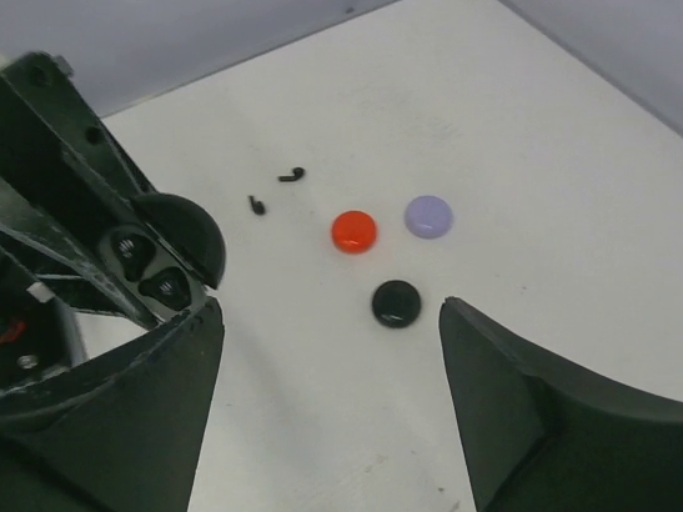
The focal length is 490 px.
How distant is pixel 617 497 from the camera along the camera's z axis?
0.201ft

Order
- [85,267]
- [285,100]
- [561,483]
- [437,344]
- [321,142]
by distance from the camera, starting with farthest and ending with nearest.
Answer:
[285,100] → [321,142] → [437,344] → [85,267] → [561,483]

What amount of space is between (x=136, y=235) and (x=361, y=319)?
323mm

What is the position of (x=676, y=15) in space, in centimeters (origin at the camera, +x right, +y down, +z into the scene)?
(37.4, -26.9, 53.8)

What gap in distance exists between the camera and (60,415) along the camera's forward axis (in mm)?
63

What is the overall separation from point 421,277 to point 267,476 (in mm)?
235

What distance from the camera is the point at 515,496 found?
9.1cm

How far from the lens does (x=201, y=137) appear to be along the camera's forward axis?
2.024ft

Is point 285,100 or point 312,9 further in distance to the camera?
point 312,9

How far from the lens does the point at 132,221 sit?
19.7cm

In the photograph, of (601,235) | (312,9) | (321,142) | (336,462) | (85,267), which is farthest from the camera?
(312,9)

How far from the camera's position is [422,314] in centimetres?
47.7

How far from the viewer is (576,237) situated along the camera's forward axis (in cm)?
51.2

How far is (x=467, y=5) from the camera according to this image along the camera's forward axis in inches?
28.82

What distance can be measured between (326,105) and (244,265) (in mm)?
254

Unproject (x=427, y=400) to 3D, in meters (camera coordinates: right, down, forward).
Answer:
(0.077, 0.128, 0.435)

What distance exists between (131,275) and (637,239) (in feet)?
1.67

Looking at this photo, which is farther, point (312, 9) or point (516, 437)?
point (312, 9)

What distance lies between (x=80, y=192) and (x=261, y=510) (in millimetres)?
296

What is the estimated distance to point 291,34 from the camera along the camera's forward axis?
2.605ft

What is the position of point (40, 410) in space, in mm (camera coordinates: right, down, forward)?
(-41, 21, 65)

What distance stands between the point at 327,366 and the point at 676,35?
0.54 m

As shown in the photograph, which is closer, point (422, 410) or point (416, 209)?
point (422, 410)
